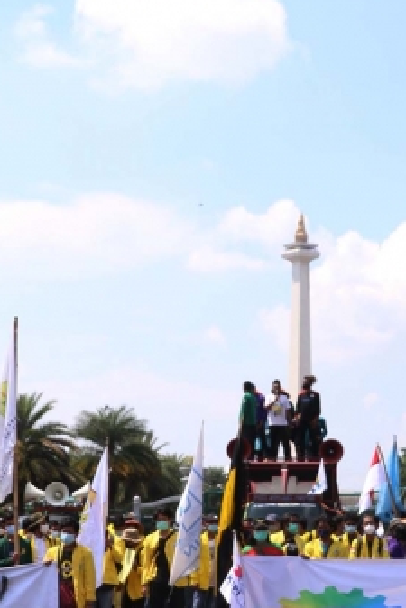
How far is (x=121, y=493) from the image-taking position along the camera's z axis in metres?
74.4

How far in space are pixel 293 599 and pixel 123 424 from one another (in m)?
59.8

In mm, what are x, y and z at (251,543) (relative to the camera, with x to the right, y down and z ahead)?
(647, 3202, 22657)

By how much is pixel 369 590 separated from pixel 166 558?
471 cm

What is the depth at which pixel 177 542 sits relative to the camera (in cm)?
2184

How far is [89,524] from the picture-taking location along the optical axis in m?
20.9

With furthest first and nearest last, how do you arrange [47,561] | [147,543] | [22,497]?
[22,497], [147,543], [47,561]

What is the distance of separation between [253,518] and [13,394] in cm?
602

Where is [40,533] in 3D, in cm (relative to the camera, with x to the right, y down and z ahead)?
(-225, 317, 2364)

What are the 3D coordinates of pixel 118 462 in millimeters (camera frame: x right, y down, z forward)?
(-3572, 6697, 71963)

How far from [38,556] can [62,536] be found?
14.9ft

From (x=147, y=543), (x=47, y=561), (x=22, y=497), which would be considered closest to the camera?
(x=47, y=561)

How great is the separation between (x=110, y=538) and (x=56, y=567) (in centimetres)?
527

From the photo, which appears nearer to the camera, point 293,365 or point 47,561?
point 47,561

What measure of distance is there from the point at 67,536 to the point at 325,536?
18.7ft

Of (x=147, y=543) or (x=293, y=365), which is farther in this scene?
(x=293, y=365)

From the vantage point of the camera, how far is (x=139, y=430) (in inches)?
3117

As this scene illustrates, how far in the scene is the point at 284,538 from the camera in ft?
79.6

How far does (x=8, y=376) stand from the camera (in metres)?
24.5

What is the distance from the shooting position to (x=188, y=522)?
2149 cm

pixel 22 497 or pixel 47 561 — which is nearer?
pixel 47 561

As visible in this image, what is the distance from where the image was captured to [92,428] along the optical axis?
3102 inches

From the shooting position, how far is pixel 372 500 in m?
36.6
